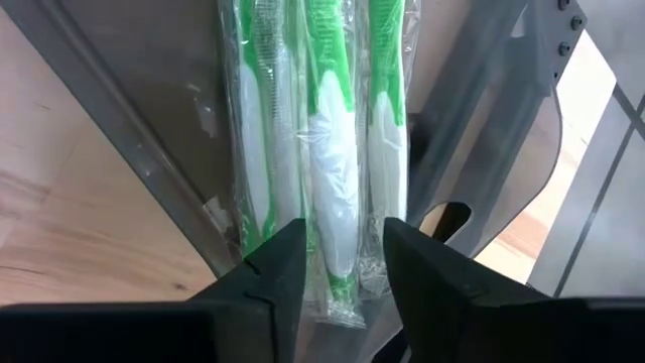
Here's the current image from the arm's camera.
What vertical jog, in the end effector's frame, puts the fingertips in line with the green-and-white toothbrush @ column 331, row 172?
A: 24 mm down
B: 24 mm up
B
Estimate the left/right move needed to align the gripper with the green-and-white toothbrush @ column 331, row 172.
8 mm left
